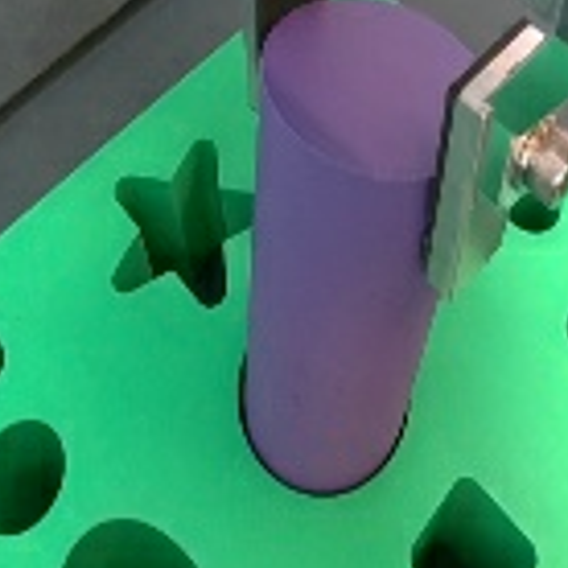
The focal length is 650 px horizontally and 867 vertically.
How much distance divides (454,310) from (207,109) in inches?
4.37

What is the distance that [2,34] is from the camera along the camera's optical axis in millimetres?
321

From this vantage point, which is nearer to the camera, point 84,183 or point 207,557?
point 207,557

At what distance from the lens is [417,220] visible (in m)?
0.131

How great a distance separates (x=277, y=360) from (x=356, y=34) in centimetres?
6.3

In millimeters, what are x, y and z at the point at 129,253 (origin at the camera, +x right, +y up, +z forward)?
(-53, 8, 226)

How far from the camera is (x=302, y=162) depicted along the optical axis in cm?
13.0

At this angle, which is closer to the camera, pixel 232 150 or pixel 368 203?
pixel 368 203

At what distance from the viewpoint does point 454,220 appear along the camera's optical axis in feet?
0.398

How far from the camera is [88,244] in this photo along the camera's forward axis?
225mm

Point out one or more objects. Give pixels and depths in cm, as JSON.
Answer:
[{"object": "cylinder", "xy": [327, 298], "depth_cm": 14.5}, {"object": "board", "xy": [55, 380], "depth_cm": 20.3}]

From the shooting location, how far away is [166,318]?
210 millimetres

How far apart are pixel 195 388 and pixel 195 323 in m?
0.018

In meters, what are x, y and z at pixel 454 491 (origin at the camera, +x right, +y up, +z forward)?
(0.050, -0.046, 0.186)

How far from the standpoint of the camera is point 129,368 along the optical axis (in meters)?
0.204

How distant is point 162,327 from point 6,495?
0.063 m

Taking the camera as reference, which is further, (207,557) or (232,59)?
(232,59)

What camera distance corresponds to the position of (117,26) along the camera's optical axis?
352mm
